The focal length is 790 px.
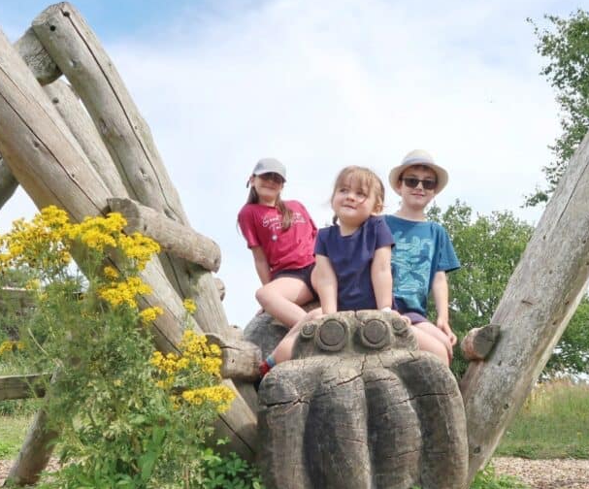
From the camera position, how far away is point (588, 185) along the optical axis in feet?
17.0

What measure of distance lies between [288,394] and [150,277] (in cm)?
101

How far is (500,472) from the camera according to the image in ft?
30.2

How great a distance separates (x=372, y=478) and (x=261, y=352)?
4.09ft

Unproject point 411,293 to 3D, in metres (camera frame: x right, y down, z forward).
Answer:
(0.73, 0.31, 4.95)

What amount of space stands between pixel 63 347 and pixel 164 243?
0.87 meters

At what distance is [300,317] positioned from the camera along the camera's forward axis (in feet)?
15.9

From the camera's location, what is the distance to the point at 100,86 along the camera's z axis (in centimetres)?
498

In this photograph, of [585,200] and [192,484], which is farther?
[585,200]

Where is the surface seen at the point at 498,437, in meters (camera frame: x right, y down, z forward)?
(1.26, 1.19, 4.86)

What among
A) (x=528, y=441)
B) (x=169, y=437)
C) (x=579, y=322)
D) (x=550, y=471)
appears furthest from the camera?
(x=579, y=322)

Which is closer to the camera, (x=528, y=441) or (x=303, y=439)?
(x=303, y=439)

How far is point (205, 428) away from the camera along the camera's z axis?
3.98m

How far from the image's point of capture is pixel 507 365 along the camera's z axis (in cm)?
489

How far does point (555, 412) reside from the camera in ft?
58.7

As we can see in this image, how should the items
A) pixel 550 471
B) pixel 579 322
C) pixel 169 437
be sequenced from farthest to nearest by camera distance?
pixel 579 322 → pixel 550 471 → pixel 169 437

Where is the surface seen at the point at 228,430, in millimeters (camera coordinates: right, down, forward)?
(-374, 1056, 4518)

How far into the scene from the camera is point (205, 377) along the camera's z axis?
13.1 ft

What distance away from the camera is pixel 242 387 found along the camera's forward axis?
4.81 meters

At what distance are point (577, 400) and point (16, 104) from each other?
16700 mm

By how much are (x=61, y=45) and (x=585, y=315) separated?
19.6 metres

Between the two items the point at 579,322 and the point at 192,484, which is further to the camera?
the point at 579,322

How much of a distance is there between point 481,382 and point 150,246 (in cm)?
227
